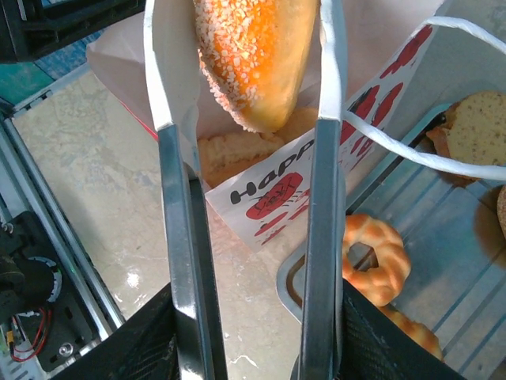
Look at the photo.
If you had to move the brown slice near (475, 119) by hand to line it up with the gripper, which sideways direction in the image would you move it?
left
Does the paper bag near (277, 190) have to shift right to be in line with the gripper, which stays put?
no
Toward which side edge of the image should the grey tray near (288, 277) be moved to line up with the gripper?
left
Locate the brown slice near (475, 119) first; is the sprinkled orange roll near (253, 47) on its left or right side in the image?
left
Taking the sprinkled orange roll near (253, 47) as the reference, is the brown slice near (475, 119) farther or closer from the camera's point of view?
farther
